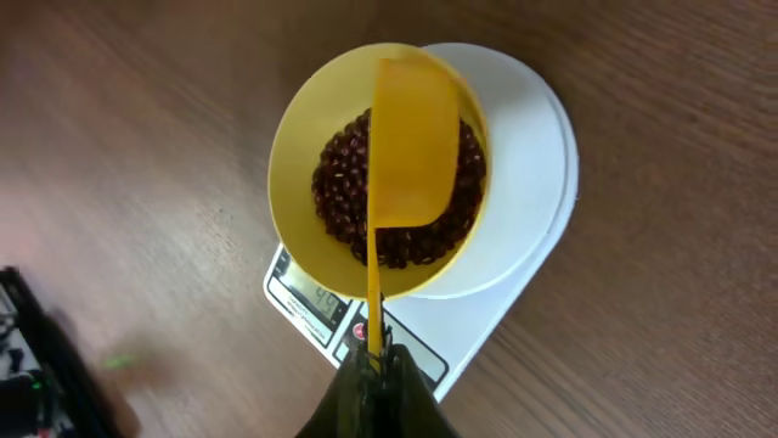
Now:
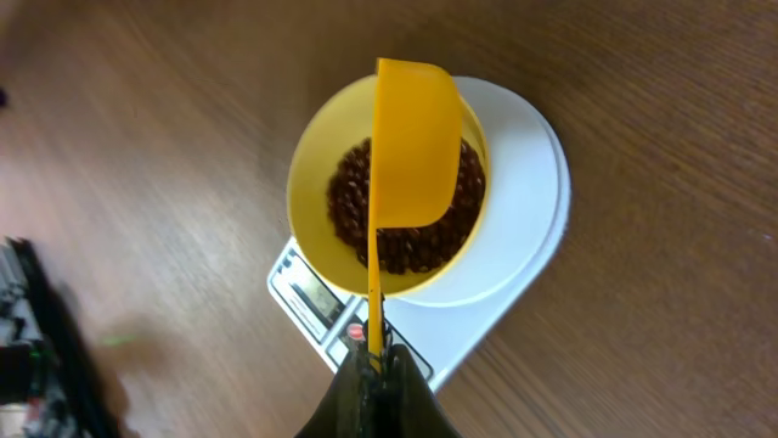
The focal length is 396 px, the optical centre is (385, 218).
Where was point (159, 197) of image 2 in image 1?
[140, 209]
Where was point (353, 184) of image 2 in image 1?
[340, 175]
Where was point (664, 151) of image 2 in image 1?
[678, 101]
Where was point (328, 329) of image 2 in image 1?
[333, 331]
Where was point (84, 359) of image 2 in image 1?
[88, 383]
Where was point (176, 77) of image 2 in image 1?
[140, 78]
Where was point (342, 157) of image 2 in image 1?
[324, 147]
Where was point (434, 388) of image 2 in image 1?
[449, 381]
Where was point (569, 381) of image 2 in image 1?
[595, 361]
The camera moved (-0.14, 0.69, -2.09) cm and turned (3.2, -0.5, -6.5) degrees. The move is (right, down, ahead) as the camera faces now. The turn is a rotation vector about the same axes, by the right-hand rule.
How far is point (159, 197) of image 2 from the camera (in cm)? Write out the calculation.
Match in image 1: (140, 209)
Lens distortion: small
Without the rotation = (140, 209) rotated by (-3.2, 0.5, 6.5) degrees = (146, 204)
Shift in x = 146 − 159 = -13 px
Pixels from centre = 146 − 385 = -239 px
Depth = (focal length × move right − pixels from centre × move ahead) / shift = (396 × (-0.14) − (-239) × (-2.09)) / (-13) = (-55.44 − 499.51) / (-13) = -554.95 / (-13) = 42.7 cm
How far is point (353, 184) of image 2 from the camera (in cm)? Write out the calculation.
Match in image 1: (340, 175)
Lens distortion: small
Without the rotation = (340, 175) rotated by (-3.2, 0.5, 6.5) degrees = (348, 193)
Shift in y = 193 − 184 = 9 px, too small to triangulate
Estimated depth ≈ 24.9 cm
